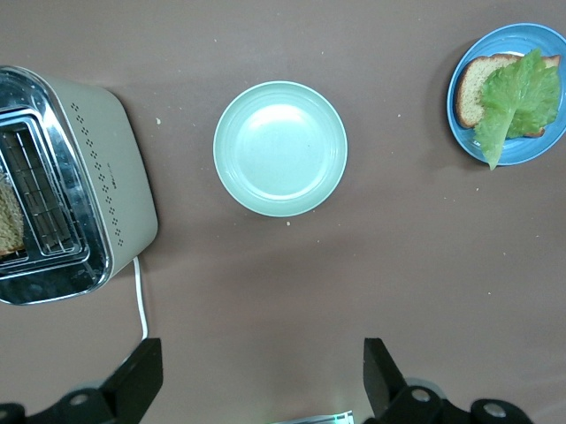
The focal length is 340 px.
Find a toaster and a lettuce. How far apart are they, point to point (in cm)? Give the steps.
Toaster: pixel (77, 209), depth ≈ 35.9 cm
Lettuce: pixel (519, 92), depth ≈ 47.3 cm
Offset across the image ≈ 57.1 cm
Depth offset = 47.3 - 35.9 = 11.4 cm
Total distance = sqrt(offset across the image^2 + depth offset^2) = sqrt(57.1^2 + 11.4^2) = 58.2 cm
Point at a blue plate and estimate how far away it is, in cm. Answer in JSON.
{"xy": [517, 39], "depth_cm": 49.5}
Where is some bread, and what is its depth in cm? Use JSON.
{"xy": [480, 68], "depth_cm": 49.0}
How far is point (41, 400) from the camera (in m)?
0.62
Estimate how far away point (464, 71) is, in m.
0.49
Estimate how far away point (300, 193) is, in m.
0.54
